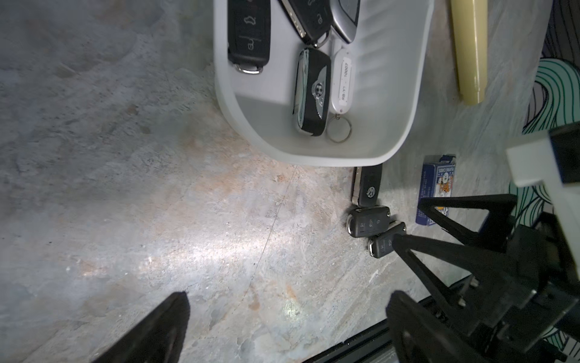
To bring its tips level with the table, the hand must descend 3.8 inches.
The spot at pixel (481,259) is 4.6 inches above the table.
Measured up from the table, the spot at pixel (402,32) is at 1.9 inches.
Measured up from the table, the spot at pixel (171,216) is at 0.0 inches.
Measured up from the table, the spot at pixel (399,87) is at 2.1 inches.
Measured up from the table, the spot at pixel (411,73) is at 2.4 inches.
